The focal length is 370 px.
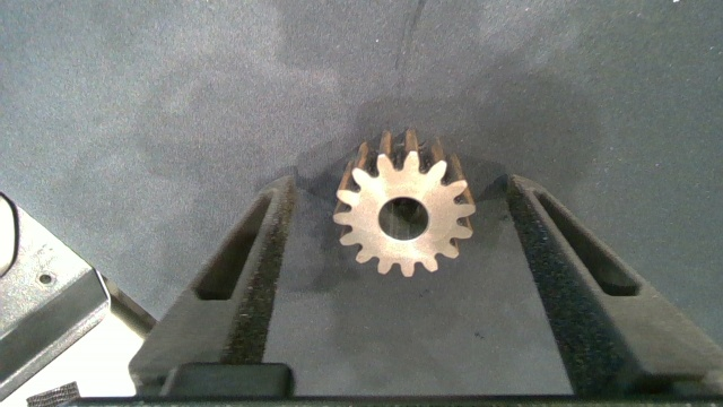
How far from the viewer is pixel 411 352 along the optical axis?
0.555 feet

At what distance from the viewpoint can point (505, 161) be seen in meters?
0.12

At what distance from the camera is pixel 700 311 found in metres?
0.15

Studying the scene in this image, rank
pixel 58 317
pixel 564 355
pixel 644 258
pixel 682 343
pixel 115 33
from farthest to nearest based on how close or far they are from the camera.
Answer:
pixel 58 317 → pixel 644 258 → pixel 115 33 → pixel 564 355 → pixel 682 343

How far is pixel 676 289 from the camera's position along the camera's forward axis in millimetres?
143

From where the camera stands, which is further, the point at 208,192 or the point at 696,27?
the point at 208,192

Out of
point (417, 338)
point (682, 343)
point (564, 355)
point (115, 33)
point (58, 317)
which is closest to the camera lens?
point (682, 343)

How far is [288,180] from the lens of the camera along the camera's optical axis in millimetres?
128

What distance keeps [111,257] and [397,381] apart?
14.2cm

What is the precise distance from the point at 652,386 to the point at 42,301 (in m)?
0.32

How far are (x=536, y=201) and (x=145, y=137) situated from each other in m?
0.13

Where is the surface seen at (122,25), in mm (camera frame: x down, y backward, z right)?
(-57, -116, -78)

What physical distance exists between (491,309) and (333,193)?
0.272 ft

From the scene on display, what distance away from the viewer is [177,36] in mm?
116

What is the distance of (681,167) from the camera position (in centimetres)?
12.2

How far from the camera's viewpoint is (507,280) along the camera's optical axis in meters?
0.15

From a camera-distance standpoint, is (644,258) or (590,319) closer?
(590,319)

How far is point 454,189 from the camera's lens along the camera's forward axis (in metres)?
0.10

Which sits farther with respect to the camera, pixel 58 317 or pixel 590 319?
pixel 58 317

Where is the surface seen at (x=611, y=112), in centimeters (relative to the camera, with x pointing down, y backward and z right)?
(-2.9, -11.6, 7.8)

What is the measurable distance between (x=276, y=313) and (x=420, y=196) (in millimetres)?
99

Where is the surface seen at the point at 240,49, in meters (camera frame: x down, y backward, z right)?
(-0.049, -0.116, -0.040)

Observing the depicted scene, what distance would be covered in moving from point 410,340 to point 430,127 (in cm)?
9.8
